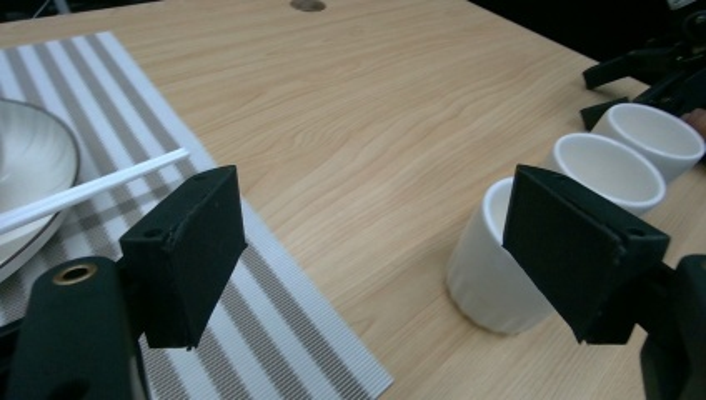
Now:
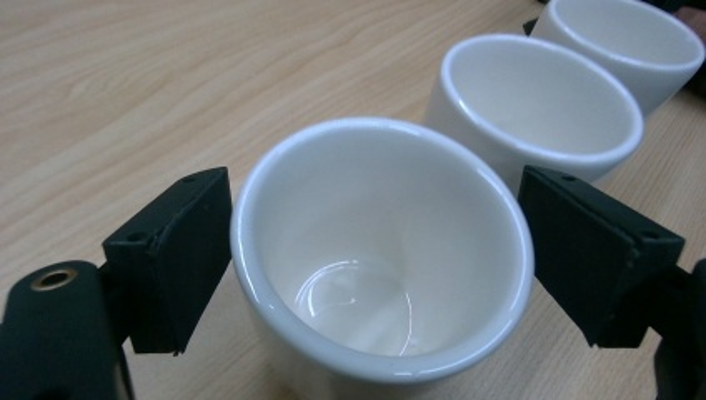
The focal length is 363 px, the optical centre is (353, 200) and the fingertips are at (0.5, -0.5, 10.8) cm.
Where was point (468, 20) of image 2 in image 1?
[539, 102]
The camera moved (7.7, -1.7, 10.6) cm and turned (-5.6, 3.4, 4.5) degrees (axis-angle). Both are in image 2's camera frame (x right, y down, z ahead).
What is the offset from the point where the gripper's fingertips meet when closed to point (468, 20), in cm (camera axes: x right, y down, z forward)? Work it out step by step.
Same point in image 1: (539, 102)
Lens distortion: small
Corrected for the turn = (539, 102) rotated by (5.6, -3.4, -4.5) degrees = (509, 52)
Shift in x = 509 - 468 = 41 px
Pixels from centre = 509 - 353 = 156 px
Depth = (focal length * move right - pixels from centre * move ahead) / shift = (363 * 7.7 - 156 * 10.6) / 41 = (2795.1 - 1653.6) / 41 = 1141.5 / 41 = 27.8 cm
Right of the camera ≈ 8.9 cm
Down from the camera ≈ -13.9 cm
Offset = (right, down, depth) - fingertips = (8.9, -13.9, 27.8) - (0.5, -0.5, 10.8) = (8.4, -13.4, 17.0) cm
Between the fingers? no
